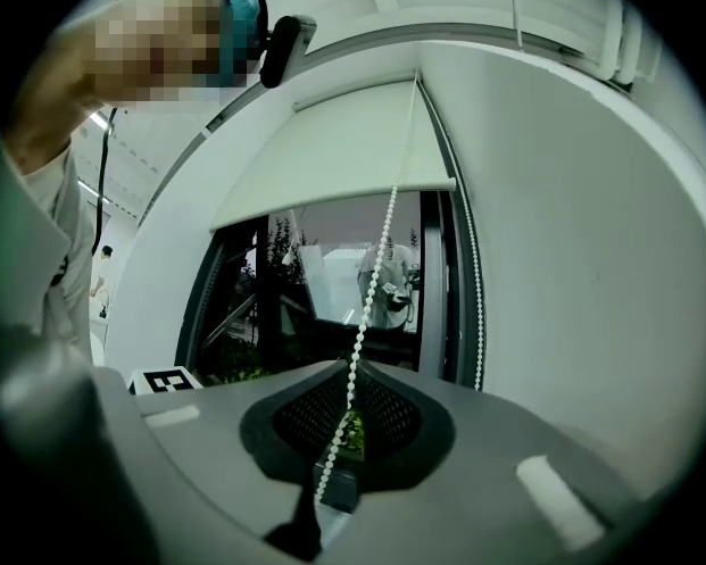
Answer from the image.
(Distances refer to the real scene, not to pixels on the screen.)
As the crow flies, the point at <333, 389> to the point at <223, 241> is 64.8 cm.
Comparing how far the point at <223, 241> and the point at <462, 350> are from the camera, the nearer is the point at <462, 350>.
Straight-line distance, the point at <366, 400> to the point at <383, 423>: 1.8 cm.
